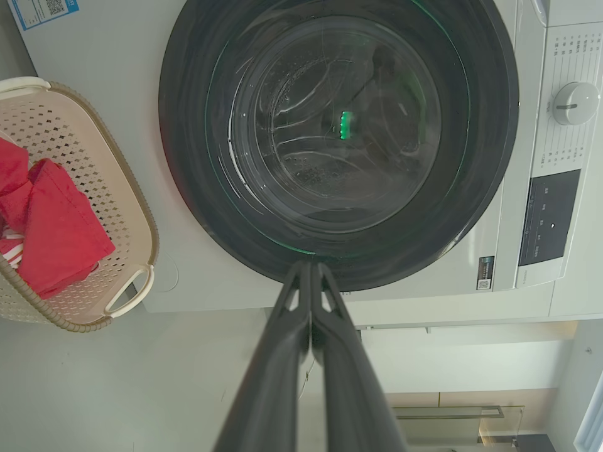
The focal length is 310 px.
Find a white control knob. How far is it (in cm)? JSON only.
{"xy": [575, 104], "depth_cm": 40.8}
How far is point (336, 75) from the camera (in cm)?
43.6
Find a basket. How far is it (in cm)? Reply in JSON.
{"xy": [26, 108], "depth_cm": 34.6}
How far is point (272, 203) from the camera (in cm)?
48.8
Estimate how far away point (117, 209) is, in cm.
45.4
